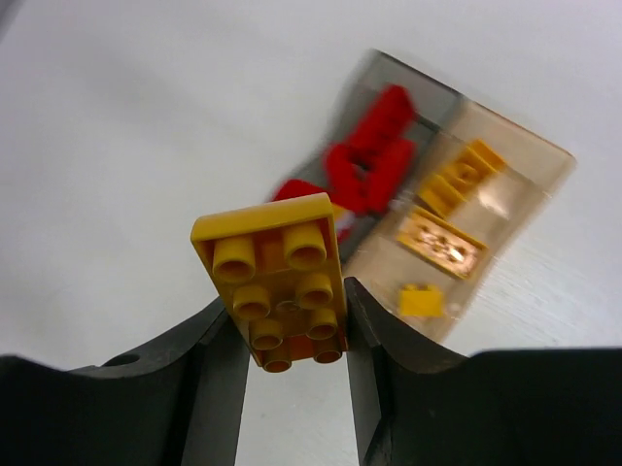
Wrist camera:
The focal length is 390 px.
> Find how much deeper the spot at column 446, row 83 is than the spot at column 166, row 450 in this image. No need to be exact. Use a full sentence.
Behind the spot at column 166, row 450, at a greater camera distance, sits the spot at column 446, row 83, by 0.27 metres.
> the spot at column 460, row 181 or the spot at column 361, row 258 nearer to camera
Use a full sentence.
Depth-wise, of the spot at column 460, row 181 and the spot at column 361, row 258, the nearer is the spot at column 460, row 181.
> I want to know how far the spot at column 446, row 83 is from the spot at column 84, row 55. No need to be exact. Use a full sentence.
The vector from the spot at column 446, row 83 to the spot at column 84, row 55 has a length of 0.41 metres.
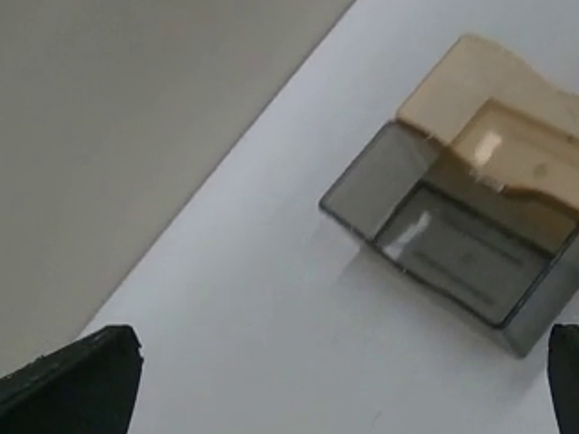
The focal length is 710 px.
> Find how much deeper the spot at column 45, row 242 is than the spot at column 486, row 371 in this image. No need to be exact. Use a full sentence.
Behind the spot at column 486, row 371, at a greater camera distance, sits the spot at column 45, row 242, by 0.14 metres.
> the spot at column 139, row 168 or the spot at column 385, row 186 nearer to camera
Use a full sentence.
Depth-wise, of the spot at column 139, row 168 and the spot at column 385, row 186, the nearer is the spot at column 385, row 186.
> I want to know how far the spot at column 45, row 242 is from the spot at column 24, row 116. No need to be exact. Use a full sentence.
The vector from the spot at column 45, row 242 to the spot at column 24, row 116 has a length of 0.10 metres.
